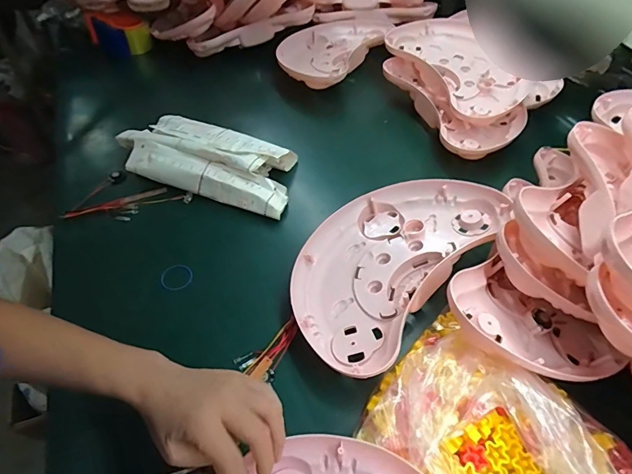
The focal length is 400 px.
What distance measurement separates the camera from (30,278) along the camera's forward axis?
744mm

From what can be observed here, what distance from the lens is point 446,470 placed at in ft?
1.33

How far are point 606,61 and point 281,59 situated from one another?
25.78 inches

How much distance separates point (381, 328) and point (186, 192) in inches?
16.15

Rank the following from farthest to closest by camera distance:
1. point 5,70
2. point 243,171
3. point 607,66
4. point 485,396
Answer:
point 5,70, point 607,66, point 243,171, point 485,396

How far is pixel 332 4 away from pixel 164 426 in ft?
3.54

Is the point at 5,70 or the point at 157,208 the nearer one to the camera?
the point at 157,208

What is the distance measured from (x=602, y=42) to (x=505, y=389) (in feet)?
2.62

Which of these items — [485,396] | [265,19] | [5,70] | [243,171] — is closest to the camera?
[485,396]

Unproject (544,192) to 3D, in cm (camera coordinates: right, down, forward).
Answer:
(29.9, -5.8, 51.9)

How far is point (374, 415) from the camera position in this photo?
17.11 inches

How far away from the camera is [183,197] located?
689 millimetres

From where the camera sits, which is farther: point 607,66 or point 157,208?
point 607,66

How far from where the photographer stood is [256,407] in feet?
1.15

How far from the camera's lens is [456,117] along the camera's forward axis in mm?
784

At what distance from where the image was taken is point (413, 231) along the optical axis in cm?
60.4

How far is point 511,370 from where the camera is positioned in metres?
0.44

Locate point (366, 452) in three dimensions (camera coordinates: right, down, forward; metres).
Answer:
(0.050, 0.213, 0.393)

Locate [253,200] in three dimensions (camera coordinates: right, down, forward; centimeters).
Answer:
(-10.3, -6.1, 66.0)

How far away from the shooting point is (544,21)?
2.912ft

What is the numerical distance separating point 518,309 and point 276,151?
45.2 centimetres

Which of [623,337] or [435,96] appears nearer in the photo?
[623,337]

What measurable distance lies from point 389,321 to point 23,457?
3.428 ft
